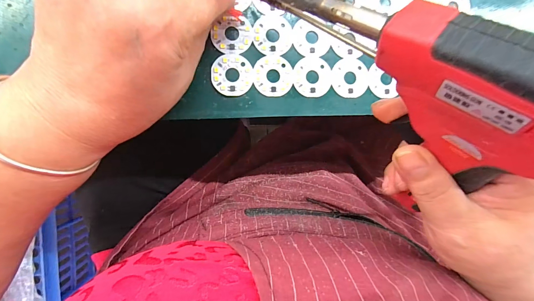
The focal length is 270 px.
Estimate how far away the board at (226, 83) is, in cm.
19.9
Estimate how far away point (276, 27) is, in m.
0.201
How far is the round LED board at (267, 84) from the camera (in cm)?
20.3
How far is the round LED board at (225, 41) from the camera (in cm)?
19.9
